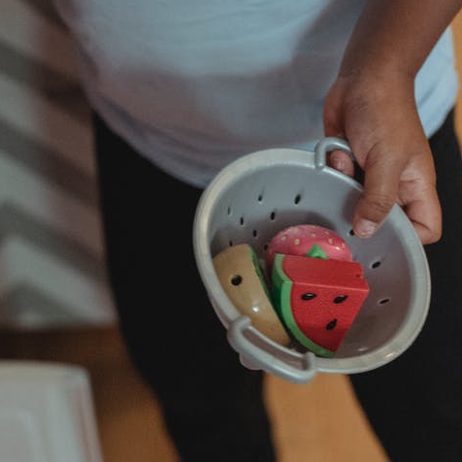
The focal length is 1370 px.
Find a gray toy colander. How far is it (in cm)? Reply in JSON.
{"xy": [331, 207], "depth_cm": 74.2}
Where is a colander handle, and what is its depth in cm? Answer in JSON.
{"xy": [269, 353], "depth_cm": 64.2}
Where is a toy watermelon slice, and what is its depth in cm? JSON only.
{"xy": [317, 299], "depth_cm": 69.0}
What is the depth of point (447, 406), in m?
0.840
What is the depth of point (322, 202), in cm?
74.0
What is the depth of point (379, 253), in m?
0.735
